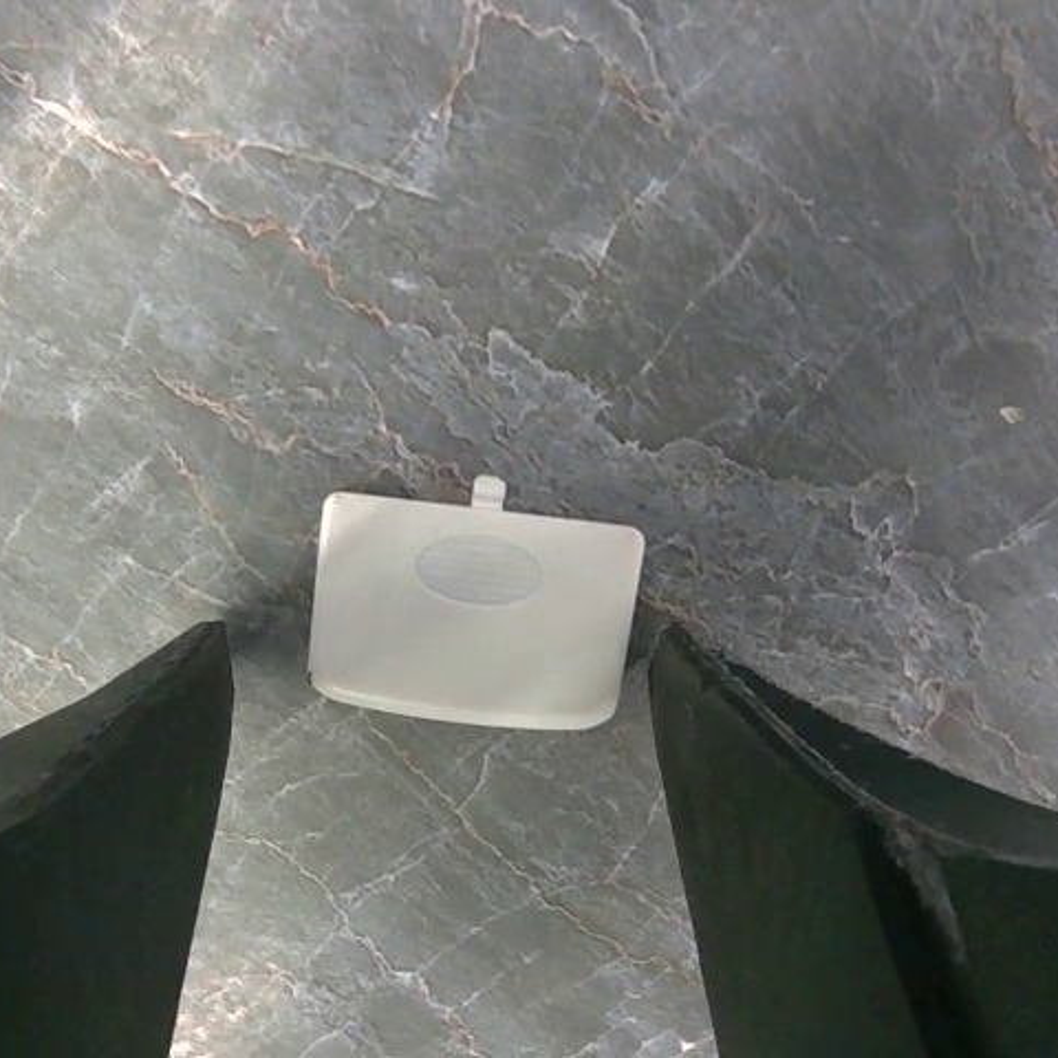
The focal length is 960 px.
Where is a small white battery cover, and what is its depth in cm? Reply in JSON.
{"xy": [477, 611], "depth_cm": 14.9}
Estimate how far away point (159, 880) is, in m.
0.11
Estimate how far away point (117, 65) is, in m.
0.12
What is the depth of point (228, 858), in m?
0.17
